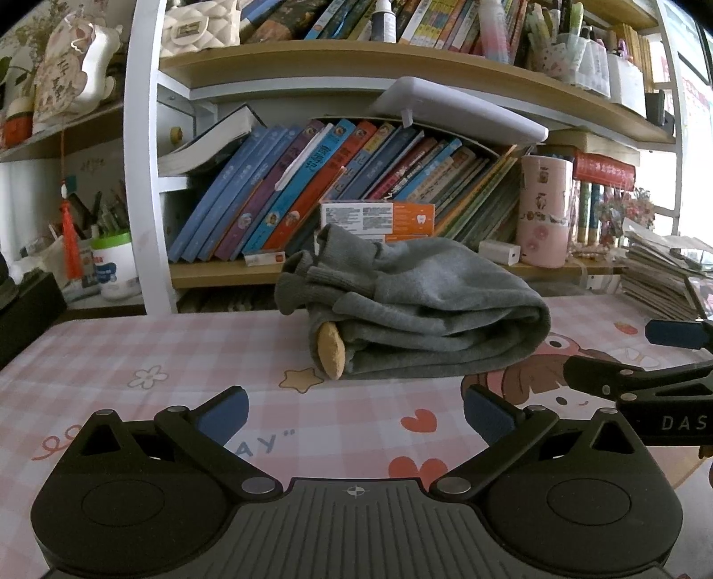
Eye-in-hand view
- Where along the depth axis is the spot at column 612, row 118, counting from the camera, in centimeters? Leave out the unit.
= 38.5
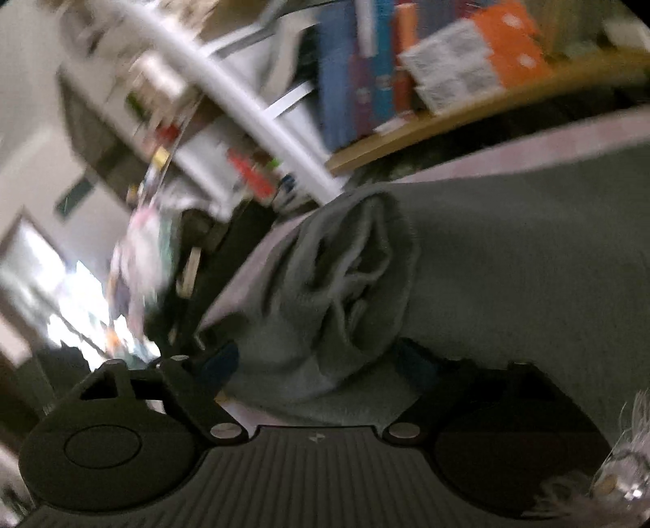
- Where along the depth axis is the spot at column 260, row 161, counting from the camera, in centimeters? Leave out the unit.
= 71.8
